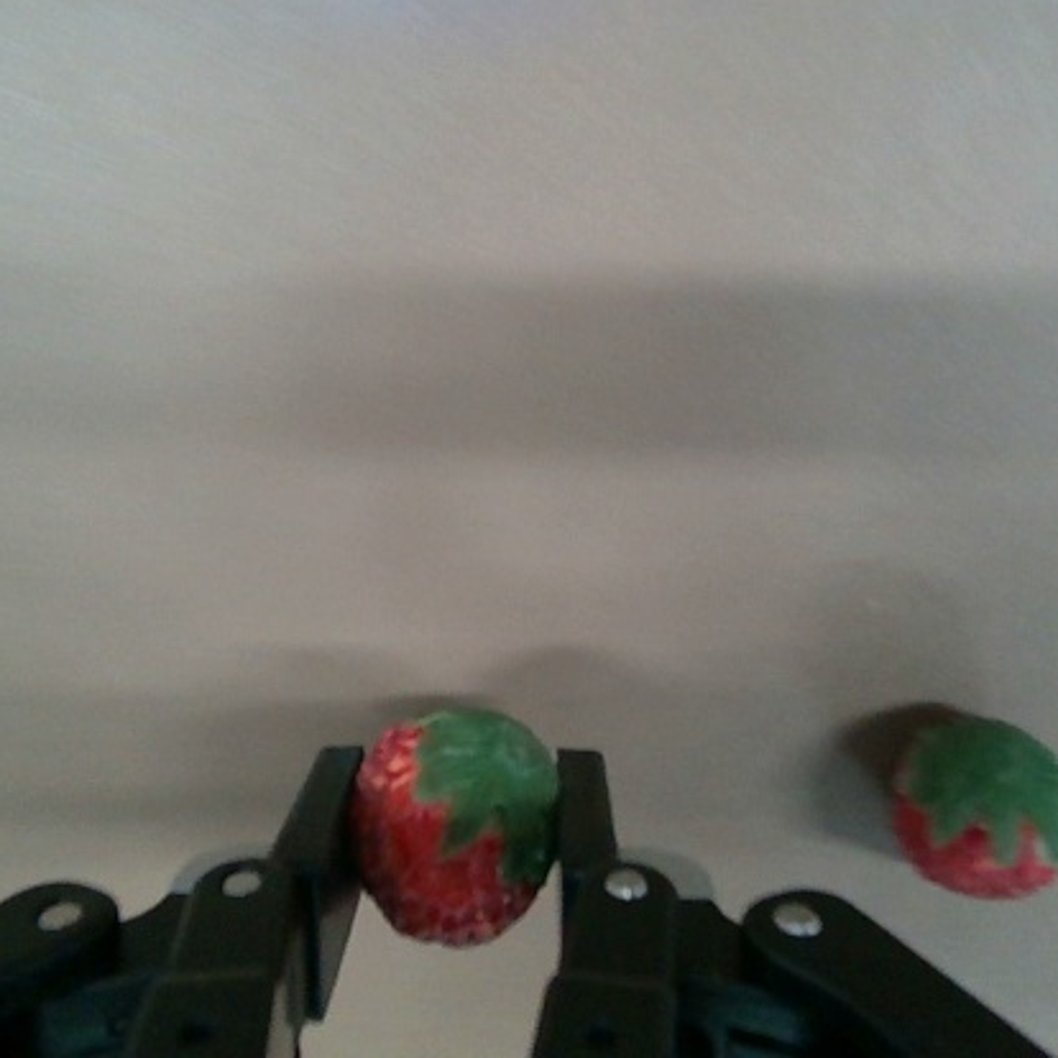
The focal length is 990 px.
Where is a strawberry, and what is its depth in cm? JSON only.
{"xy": [453, 813], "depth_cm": 13.7}
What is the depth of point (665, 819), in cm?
19.1
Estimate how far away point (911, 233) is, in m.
0.167
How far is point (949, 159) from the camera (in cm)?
16.4
